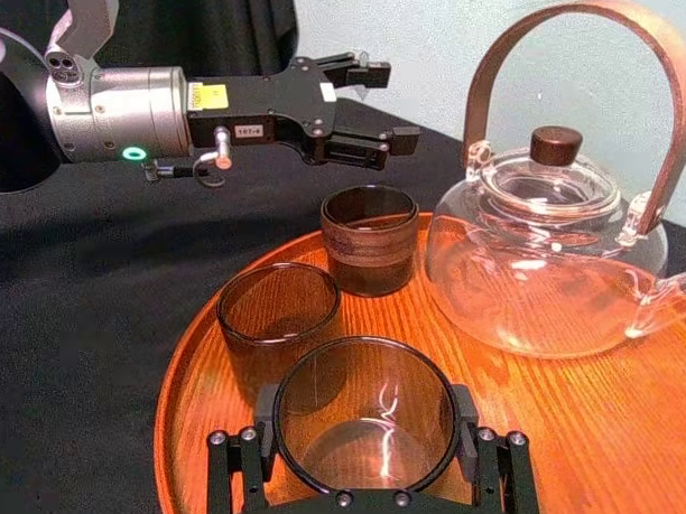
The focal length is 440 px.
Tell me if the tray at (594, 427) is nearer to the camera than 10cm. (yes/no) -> no
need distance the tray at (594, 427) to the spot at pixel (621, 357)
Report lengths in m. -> around 0.060m
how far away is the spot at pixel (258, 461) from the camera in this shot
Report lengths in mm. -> around 146mm
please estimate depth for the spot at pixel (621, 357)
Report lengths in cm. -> around 26.5cm
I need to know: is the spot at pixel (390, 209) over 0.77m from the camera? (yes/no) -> no
